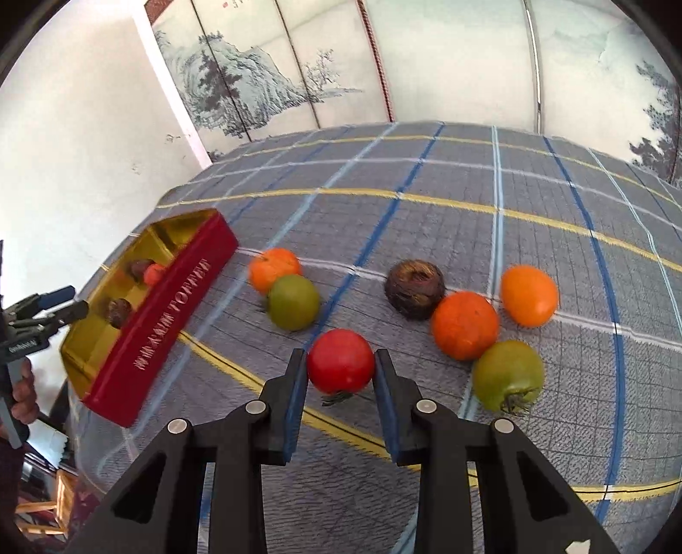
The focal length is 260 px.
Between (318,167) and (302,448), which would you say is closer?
(302,448)

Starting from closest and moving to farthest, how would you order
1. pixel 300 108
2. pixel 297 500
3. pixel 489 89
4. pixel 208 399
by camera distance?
pixel 297 500, pixel 208 399, pixel 489 89, pixel 300 108

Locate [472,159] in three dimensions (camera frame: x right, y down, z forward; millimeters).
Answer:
(176, -159, 298)

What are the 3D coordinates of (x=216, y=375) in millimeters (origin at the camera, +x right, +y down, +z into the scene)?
(-87, 69, 162)

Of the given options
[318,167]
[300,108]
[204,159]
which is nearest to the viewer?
[318,167]

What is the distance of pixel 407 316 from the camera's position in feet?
0.513

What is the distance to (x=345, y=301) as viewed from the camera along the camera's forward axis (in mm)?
182

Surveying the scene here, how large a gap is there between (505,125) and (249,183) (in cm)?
73.8

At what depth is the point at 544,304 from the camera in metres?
0.113

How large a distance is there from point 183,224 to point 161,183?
1.642 meters

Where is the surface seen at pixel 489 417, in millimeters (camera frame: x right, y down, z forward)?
(76, 70, 104)

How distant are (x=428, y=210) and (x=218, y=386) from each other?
0.752 feet

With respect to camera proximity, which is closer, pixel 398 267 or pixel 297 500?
pixel 297 500

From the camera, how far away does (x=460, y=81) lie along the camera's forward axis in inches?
22.03

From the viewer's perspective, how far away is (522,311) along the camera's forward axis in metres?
0.120

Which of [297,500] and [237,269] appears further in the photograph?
[237,269]

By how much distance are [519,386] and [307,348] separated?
123 millimetres

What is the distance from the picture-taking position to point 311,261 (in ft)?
0.727

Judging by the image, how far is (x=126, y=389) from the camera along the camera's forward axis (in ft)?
0.472

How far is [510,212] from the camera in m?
0.206

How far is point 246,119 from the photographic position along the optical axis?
123.5 centimetres

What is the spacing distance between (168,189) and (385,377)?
196.2cm
